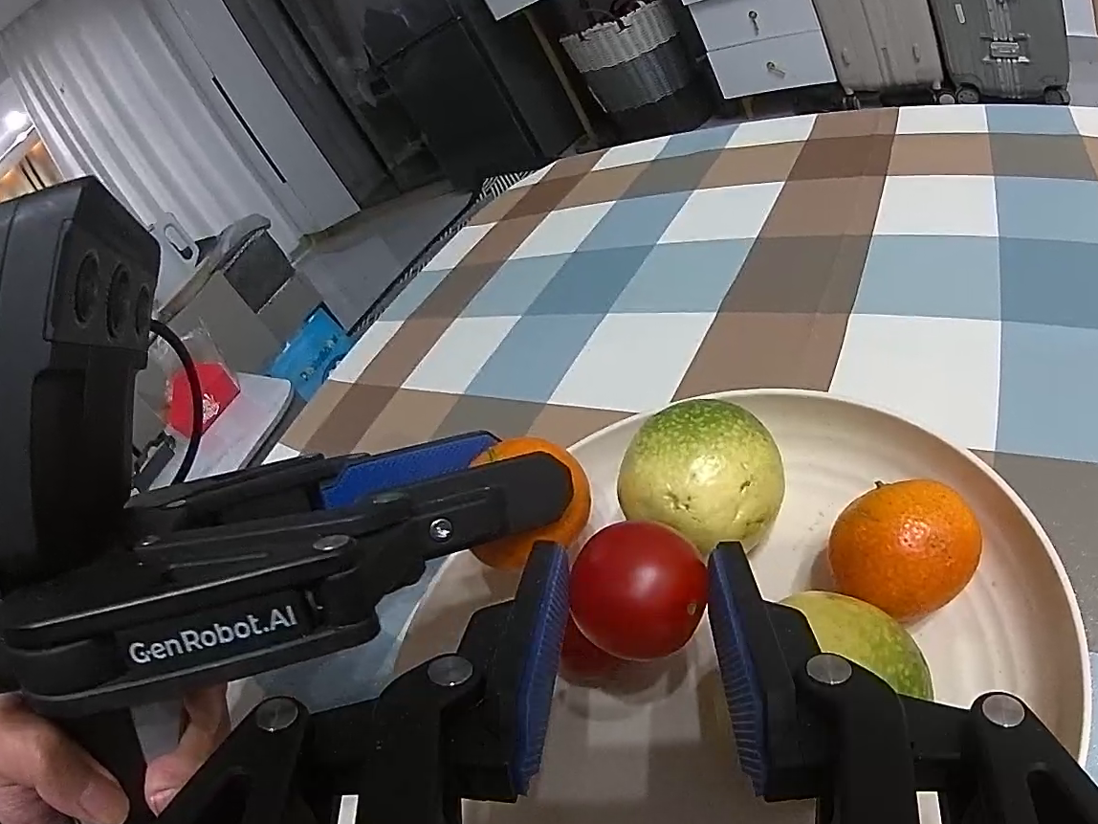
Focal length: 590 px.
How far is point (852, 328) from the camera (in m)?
0.234
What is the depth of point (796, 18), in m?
1.252
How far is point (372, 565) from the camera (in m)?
0.110
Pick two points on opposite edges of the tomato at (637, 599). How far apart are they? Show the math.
Actual size ~ 3.1 cm
Opposite edges: (634, 660), (642, 520)
Size in the image = sqrt((642 - 634)**2 + (660 - 520)**2) = 140 px
